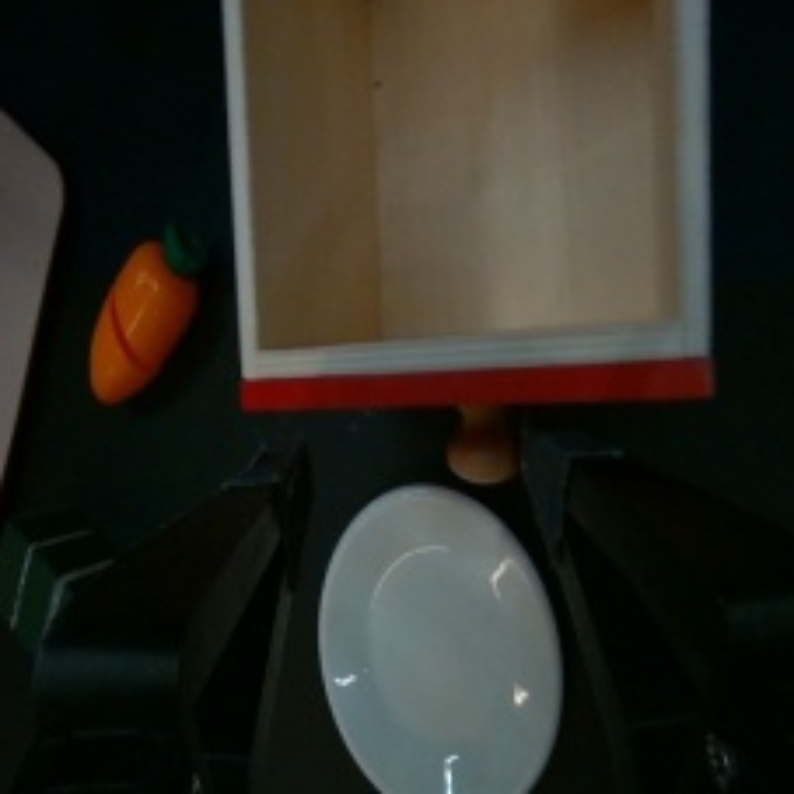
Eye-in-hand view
The orange carrot-shaped toy is the target; the vertical direction the white round plate seen at (449, 645) needs to travel in the image is up.
Since the orange carrot-shaped toy won't move, the white round plate seen at (449, 645) must go to the left in the image to meet it.
